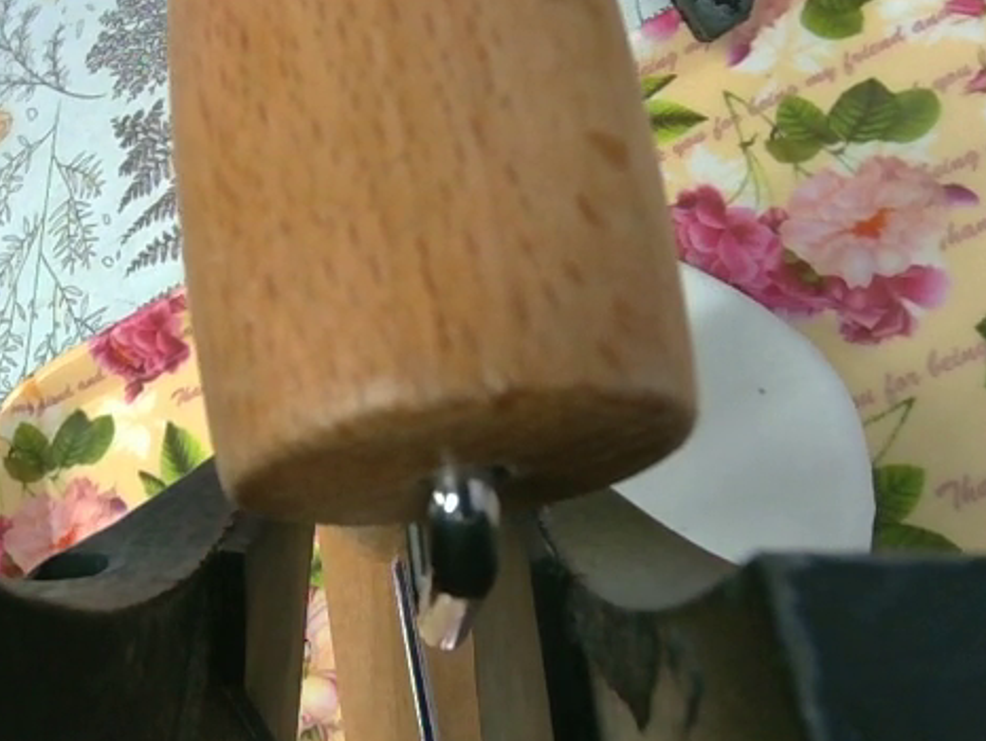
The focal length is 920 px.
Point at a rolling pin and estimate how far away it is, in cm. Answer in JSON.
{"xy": [428, 240], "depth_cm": 6.9}
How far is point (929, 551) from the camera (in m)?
0.173
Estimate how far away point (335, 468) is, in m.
0.074
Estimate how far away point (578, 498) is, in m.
0.093
